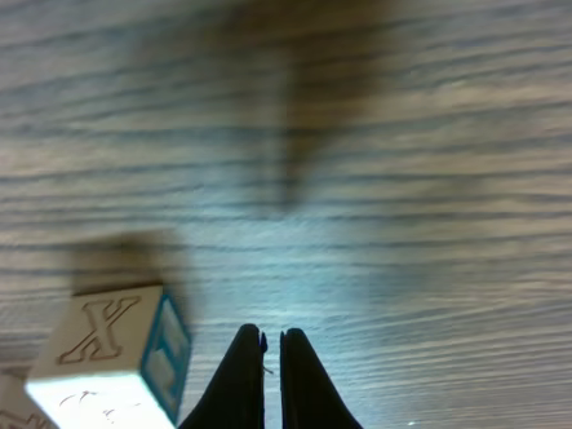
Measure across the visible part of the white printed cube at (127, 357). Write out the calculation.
Real span ≈ 4.1 cm
Edge pixels: (39, 357), (189, 357)
Span in pixels = 189 - 39 = 150 px
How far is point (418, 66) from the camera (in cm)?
9.0
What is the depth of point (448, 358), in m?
0.146
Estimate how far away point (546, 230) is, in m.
0.115
